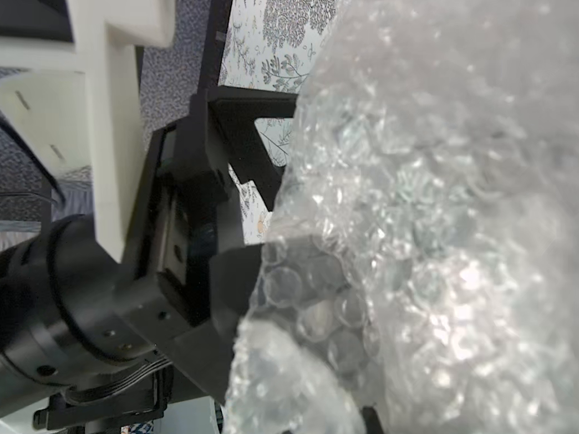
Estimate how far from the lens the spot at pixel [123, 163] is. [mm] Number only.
115
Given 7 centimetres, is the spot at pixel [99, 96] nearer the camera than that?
nope
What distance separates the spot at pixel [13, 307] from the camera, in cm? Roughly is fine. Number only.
13
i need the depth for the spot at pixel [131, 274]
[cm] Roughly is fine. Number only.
10
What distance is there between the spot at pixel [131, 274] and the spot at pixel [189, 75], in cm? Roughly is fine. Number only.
49
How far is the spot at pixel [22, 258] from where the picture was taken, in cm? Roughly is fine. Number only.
14
